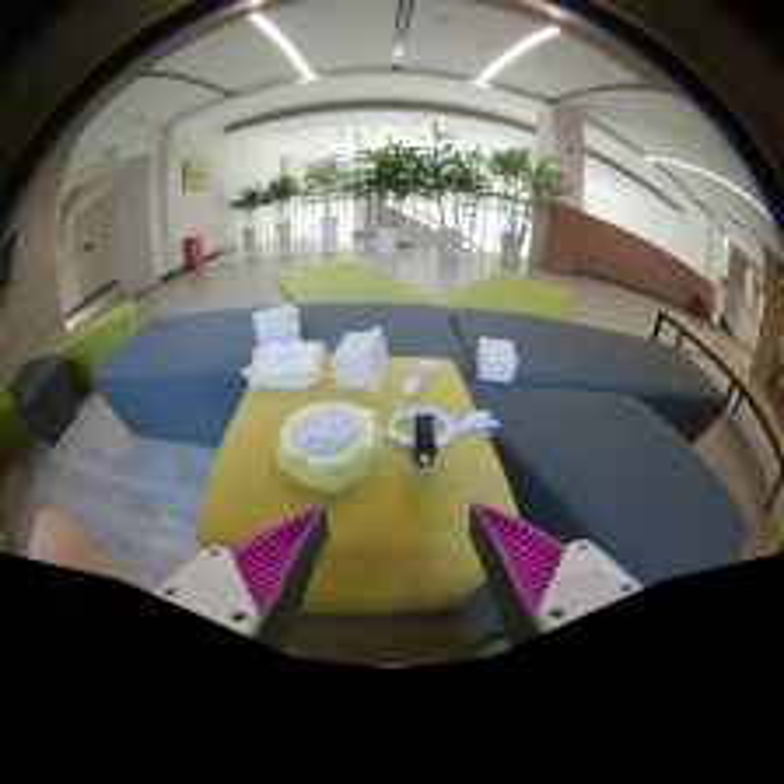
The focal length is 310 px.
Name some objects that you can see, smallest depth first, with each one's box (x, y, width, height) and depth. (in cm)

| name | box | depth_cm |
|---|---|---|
| yellow round container | [276, 402, 106, 92] | 36.3 |
| white coiled cable | [378, 410, 122, 38] | 45.5 |
| white box | [332, 326, 56, 66] | 50.2 |
| white tissue pack | [242, 343, 84, 45] | 53.4 |
| white tube | [402, 360, 36, 36] | 56.6 |
| white box | [476, 336, 42, 46] | 64.3 |
| white box | [252, 304, 46, 25] | 68.4 |
| white tissue pack | [252, 304, 49, 42] | 68.4 |
| white box | [256, 318, 45, 25] | 68.8 |
| dark gray sofa | [94, 304, 375, 144] | 69.4 |
| dark gray sofa | [452, 308, 272, 133] | 79.0 |
| green potted plant | [420, 122, 66, 137] | 314.4 |
| green potted plant | [350, 140, 74, 116] | 314.6 |
| green potted plant | [486, 147, 81, 119] | 325.8 |
| red fire extinguisher box | [182, 234, 21, 36] | 385.1 |
| green potted plant | [228, 182, 38, 66] | 464.7 |
| green potted plant | [262, 175, 39, 70] | 465.0 |
| green potted plant | [301, 158, 45, 84] | 465.9 |

